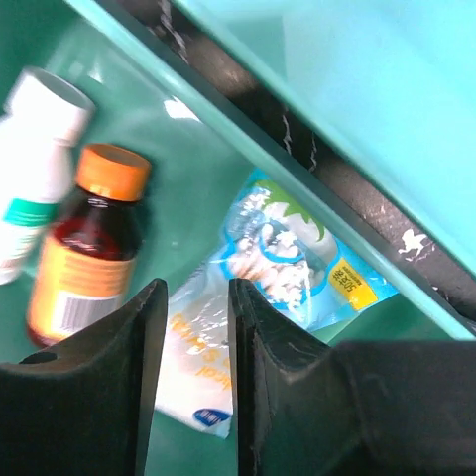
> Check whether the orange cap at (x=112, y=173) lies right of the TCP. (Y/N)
N
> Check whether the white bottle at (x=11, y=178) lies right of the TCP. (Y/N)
N
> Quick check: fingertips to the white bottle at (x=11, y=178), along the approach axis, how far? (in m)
Roughly 0.041 metres.
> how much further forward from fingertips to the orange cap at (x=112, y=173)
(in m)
About 0.043 metres along the axis.
